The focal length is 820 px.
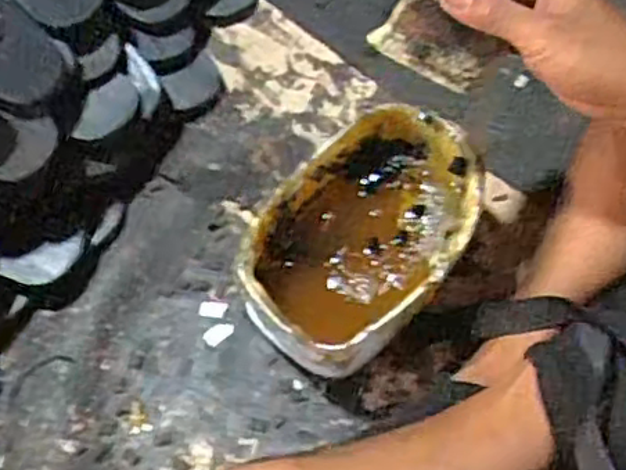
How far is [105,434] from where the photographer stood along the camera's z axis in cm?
65.6

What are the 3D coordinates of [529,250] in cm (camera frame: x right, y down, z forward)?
(18.2, 1.3, 68.6)

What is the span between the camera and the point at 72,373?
669 millimetres

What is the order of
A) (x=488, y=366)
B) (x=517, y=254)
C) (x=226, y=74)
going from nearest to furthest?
(x=488, y=366) → (x=517, y=254) → (x=226, y=74)

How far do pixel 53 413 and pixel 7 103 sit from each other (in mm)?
242

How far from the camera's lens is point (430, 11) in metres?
0.484

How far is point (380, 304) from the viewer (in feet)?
2.035

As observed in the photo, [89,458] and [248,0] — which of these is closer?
[89,458]

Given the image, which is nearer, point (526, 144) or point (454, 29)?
point (454, 29)

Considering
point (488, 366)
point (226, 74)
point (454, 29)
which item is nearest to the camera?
point (454, 29)

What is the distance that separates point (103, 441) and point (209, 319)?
0.124 metres

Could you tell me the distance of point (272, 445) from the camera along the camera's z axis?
2.119ft

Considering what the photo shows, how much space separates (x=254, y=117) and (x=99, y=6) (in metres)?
0.161

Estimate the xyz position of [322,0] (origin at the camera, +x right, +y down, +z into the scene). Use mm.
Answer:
(9, -231, 800)

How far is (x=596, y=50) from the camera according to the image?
455 mm

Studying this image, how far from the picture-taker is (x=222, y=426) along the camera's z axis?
2.142ft

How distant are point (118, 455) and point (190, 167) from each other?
0.243 metres

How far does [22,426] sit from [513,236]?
0.423 metres

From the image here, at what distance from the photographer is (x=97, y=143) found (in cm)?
67.4

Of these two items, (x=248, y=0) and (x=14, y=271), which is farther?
(x=248, y=0)

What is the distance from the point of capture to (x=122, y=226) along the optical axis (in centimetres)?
70.0

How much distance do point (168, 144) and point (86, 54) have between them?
4.03 inches

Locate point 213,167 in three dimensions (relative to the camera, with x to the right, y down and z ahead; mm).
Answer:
(-86, -60, 721)
